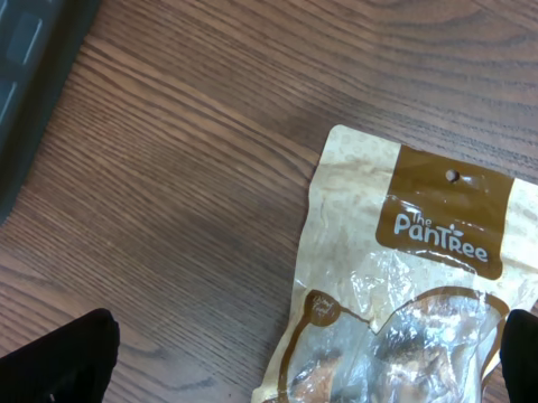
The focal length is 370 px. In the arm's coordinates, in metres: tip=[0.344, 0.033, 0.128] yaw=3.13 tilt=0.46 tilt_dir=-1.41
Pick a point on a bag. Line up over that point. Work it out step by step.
Bag: at (426, 279)
Spot straight below the gripper: (318, 259)
Error right in the image ≈ 0.058 m
Error up in the image ≈ -0.007 m
Image right, in the arm's axes = (cos(yaw), sin(yaw)) = (cos(3.13), sin(3.13)) = (-1.000, 0.012)
Image up, in the arm's axes = (-sin(yaw), cos(yaw)) = (-0.012, -1.000)
Move = error right × image right + error up × image up = 0.058 × (-1.000, 0.012) + (-0.007) × (-0.012, -1.000) = (-0.058, 0.008) m
Goal = tip + move = (0.344, 0.033) + (-0.058, 0.008) = (0.286, 0.041) m
Distance to move = √((-0.058)² + 0.008²) = 0.059 m
Lined up before moving (within 0.02 m)? 0.059 ≥ 0.02, so no
